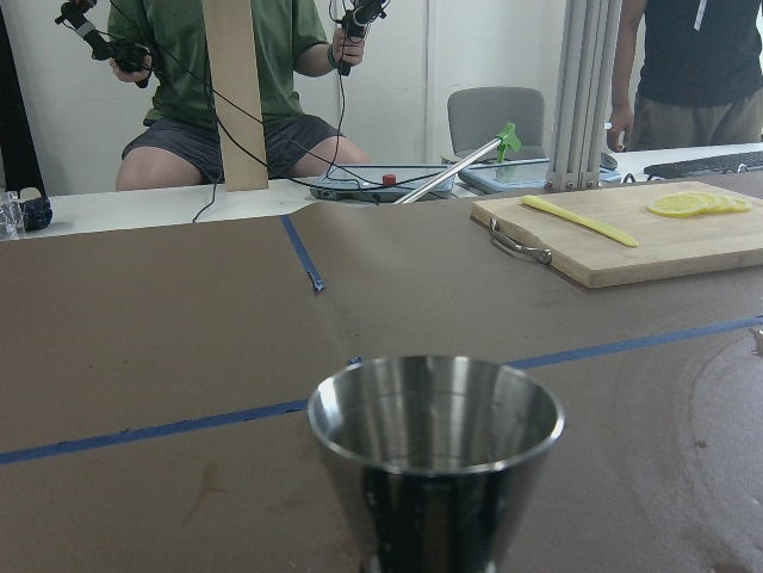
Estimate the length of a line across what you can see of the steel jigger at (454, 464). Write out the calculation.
Real size ≈ 7.0 cm
Endpoints: (326, 464), (541, 464)
Size in the image = 541 - 326 = 215 px
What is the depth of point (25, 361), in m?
0.368
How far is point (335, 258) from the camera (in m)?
0.534
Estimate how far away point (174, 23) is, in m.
1.434
